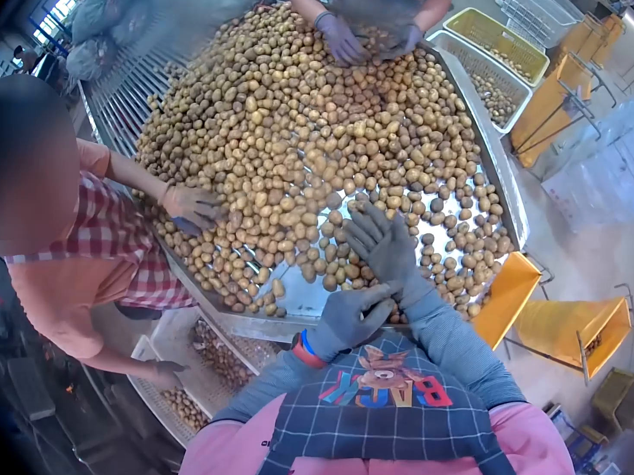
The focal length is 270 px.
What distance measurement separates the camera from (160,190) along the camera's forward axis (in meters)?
0.581

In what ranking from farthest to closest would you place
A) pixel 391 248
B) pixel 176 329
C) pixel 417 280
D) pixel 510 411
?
pixel 176 329, pixel 391 248, pixel 417 280, pixel 510 411

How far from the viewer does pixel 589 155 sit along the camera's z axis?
2.598ft

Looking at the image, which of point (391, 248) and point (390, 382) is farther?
point (391, 248)

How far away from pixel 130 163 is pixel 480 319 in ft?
4.157

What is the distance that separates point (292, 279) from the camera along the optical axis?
2.132ft

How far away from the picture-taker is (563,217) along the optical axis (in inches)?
47.77

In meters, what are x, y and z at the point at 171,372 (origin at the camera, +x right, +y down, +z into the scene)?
(-0.422, 0.378, 0.594)

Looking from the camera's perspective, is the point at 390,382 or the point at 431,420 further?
the point at 390,382

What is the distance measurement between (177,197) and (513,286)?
3.993ft

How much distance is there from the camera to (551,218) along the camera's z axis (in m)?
1.277

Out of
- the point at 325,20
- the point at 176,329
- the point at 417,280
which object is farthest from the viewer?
the point at 176,329

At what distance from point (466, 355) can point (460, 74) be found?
0.719 metres

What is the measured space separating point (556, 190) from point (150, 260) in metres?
2.110

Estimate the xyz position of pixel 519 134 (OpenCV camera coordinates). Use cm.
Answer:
(131.1, -67.7, 126.9)

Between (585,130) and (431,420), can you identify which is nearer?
(431,420)

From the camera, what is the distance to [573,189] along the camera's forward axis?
1.036 m

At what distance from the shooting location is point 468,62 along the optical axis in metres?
0.975

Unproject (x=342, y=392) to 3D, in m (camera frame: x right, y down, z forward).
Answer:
(0.023, 0.175, 0.261)

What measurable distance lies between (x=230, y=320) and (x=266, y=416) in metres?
0.400

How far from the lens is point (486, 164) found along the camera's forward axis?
1.894ft

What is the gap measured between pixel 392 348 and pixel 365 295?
0.404ft

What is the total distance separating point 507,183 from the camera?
0.532 metres
